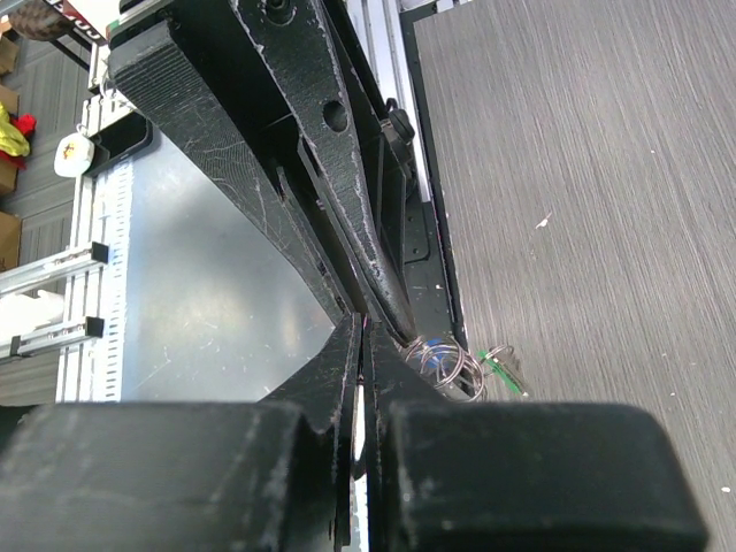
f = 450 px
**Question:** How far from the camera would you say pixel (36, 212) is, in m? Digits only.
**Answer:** 2.053

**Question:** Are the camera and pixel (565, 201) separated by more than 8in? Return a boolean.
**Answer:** True

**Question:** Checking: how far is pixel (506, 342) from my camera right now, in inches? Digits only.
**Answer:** 17.9

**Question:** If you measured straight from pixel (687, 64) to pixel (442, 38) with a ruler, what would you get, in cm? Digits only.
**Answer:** 27.4

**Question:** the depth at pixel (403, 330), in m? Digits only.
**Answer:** 0.159

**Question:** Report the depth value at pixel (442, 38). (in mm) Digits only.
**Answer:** 571

